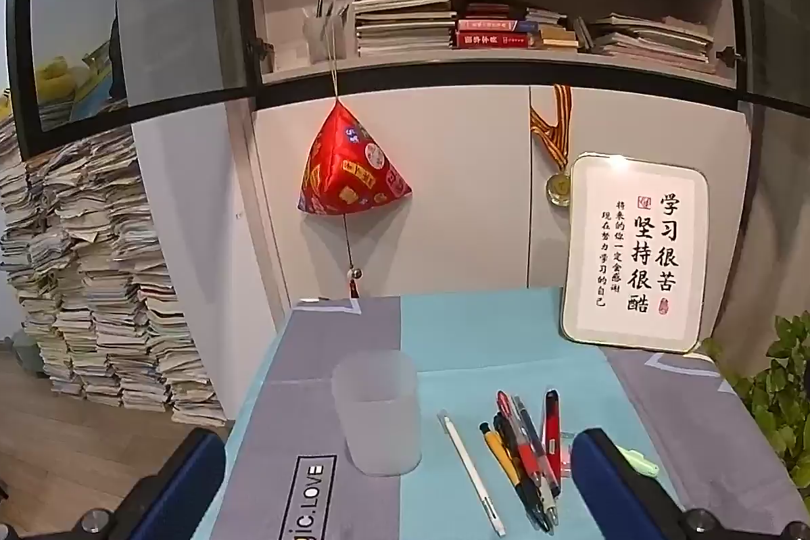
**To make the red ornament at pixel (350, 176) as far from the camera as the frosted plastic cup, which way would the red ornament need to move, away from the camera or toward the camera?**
toward the camera

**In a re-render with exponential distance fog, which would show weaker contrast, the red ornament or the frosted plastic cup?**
the red ornament

